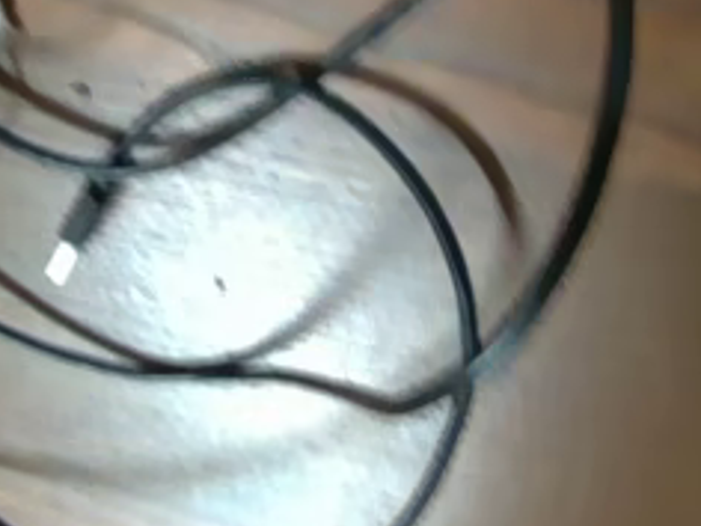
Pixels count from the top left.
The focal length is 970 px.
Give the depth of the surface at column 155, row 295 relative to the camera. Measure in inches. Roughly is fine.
Its depth is about 12 in.
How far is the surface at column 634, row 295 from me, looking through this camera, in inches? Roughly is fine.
Approximately 11 in.
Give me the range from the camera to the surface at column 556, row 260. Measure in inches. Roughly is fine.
About 11 in from the camera.
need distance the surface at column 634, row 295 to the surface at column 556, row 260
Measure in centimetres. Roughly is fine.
About 2 cm, straight-line.
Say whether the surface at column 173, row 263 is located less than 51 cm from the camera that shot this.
yes
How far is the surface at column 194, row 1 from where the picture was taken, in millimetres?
About 253 mm from the camera.
